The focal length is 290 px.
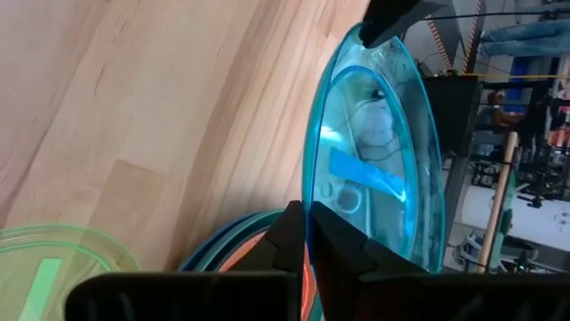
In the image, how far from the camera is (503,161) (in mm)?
2220

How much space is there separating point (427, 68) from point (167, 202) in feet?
10.064

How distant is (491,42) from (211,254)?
4421 mm

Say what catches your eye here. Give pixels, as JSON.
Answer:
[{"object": "cyan plate", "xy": [374, 160]}]

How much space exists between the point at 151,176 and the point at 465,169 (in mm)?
2747

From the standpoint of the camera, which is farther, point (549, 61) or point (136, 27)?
point (549, 61)

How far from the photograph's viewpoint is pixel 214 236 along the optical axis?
0.283 meters

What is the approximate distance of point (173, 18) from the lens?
239 mm

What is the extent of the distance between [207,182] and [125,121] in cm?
9.5

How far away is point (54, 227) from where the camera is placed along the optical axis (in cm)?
20.2

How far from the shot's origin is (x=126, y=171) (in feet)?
0.757

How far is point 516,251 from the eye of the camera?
104.42 inches

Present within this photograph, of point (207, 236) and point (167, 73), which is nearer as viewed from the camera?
point (167, 73)

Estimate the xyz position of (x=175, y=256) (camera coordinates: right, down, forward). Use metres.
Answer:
(-0.103, 0.090, 0.274)

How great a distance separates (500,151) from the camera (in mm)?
2472

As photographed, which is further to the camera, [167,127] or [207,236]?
[207,236]

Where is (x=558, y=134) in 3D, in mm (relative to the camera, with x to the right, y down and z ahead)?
(2300, -232, 2390)

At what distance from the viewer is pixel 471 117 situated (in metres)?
2.135
